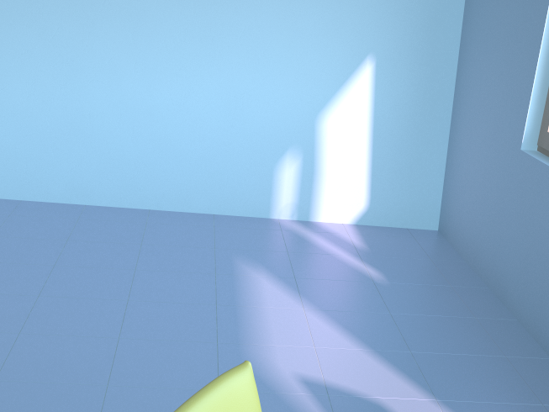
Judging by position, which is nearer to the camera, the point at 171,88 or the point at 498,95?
the point at 498,95

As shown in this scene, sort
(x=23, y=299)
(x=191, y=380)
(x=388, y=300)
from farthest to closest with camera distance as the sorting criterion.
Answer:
(x=388, y=300)
(x=23, y=299)
(x=191, y=380)

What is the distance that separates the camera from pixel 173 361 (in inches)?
109

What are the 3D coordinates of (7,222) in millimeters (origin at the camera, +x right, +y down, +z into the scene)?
(-1477, 90, 4034)

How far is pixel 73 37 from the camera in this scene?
417cm

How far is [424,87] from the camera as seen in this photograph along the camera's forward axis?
4410 mm

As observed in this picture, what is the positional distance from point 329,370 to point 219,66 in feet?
6.90

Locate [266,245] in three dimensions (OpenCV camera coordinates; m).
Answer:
(-0.04, 0.22, 4.04)

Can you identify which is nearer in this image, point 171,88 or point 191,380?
point 191,380

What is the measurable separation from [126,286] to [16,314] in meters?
0.54

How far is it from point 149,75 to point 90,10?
1.58ft

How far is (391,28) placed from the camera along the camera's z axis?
4333 millimetres

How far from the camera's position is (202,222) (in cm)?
433

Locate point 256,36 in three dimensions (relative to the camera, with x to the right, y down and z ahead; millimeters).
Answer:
(-103, -964, 4266)

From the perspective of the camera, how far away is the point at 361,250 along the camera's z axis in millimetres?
4114

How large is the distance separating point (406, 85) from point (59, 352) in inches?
102

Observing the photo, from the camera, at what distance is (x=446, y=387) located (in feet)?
9.12

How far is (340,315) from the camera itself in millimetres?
3284

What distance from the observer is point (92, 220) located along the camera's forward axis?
4.18 metres

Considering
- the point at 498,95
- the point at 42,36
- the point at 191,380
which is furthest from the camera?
the point at 42,36

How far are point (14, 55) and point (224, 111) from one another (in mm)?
1237

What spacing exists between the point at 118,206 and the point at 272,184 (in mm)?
937

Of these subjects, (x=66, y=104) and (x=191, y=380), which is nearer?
(x=191, y=380)
